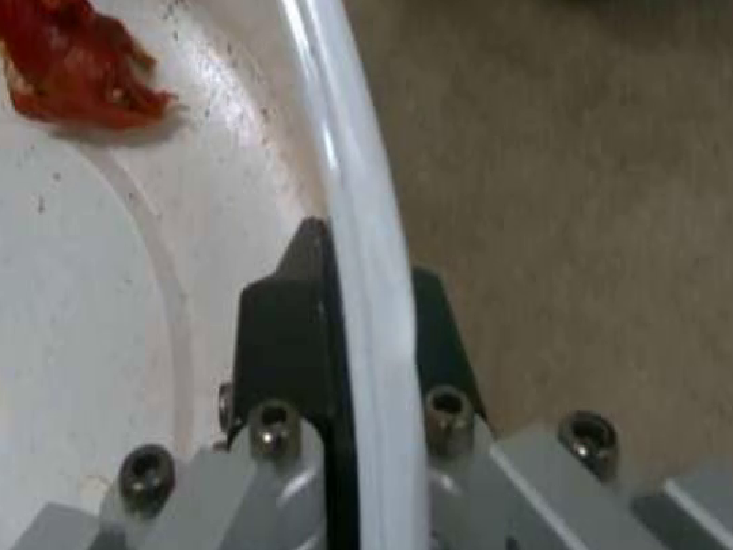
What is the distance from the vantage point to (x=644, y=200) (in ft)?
2.194

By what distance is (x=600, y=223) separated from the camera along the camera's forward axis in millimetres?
674

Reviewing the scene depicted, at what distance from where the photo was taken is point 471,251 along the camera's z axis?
0.691 meters

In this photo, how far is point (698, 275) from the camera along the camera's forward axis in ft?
2.173

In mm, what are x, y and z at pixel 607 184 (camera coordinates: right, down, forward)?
(229, -67, 673)

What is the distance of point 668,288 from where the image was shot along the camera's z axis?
2.184 ft

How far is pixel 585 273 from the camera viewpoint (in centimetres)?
67.5

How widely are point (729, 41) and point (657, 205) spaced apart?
0.132m

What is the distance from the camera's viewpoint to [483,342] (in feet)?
2.247

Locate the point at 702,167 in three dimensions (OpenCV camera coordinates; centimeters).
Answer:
(31.0, -7.7, 66.2)

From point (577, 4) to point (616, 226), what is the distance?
16.8cm

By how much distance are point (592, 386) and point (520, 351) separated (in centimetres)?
6.8

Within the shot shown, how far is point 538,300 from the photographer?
0.681 metres

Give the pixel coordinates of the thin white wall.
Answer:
[365,258]

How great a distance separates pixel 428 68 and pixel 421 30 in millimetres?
32
